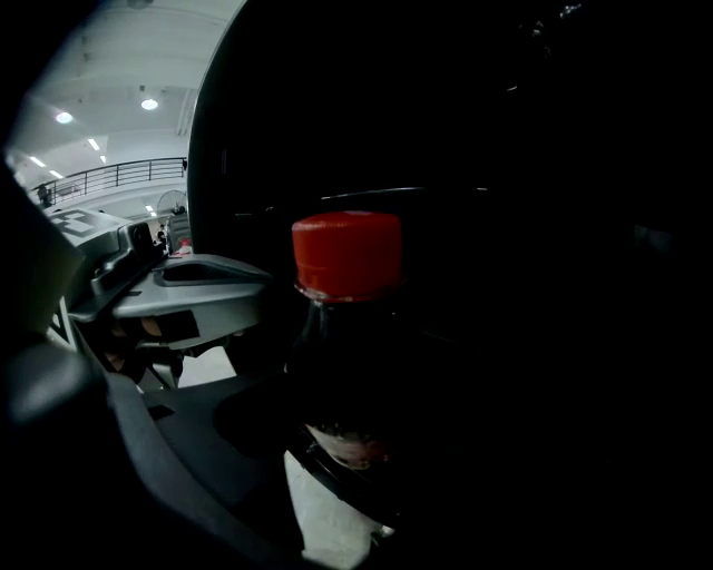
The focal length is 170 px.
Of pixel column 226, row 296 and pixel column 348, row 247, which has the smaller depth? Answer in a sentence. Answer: It looks like pixel column 348, row 247 is nearer.
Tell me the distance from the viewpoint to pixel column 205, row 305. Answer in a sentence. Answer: I'd say 73 mm.
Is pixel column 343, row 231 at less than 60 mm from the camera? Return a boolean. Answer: True
